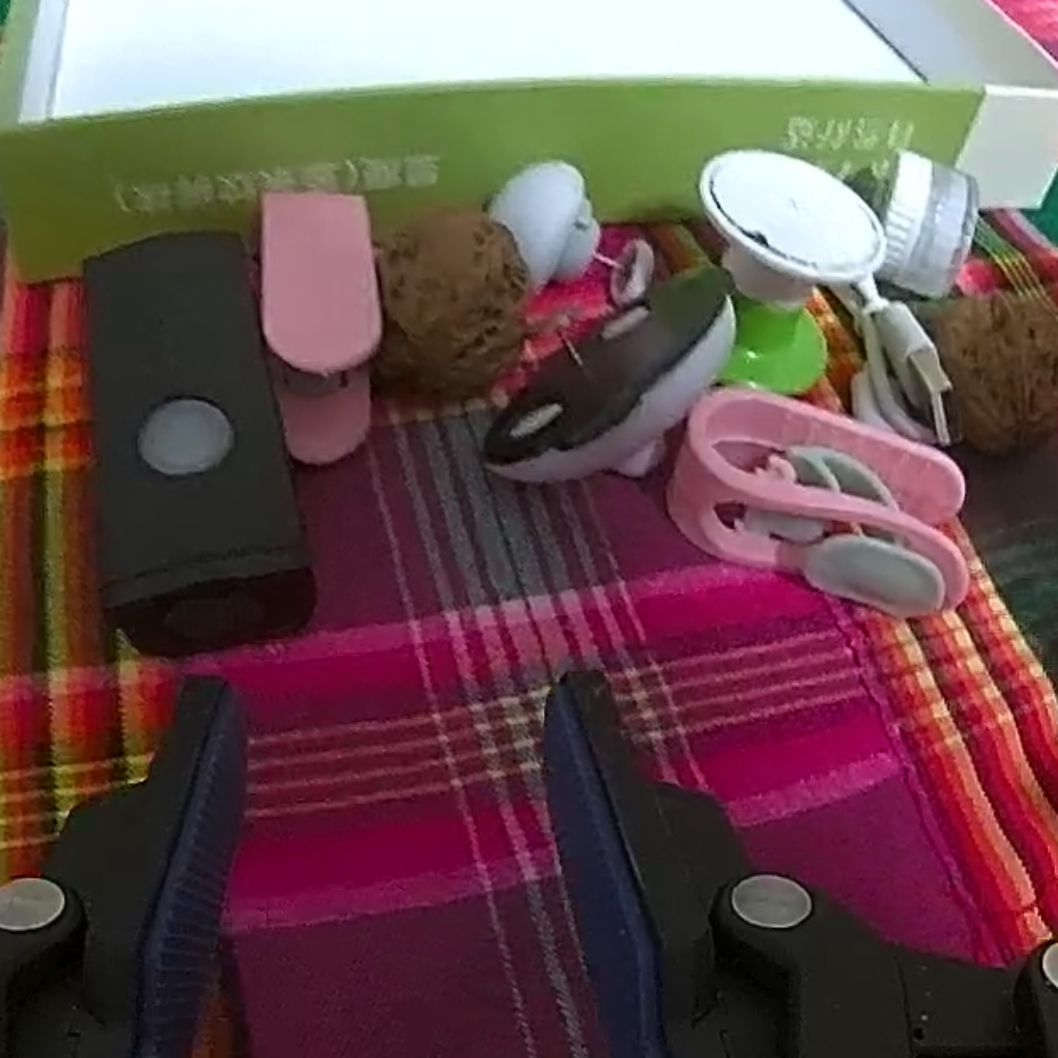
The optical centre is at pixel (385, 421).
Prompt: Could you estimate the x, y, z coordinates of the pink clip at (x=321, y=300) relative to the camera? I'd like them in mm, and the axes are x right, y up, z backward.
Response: (-11, 21, -159)

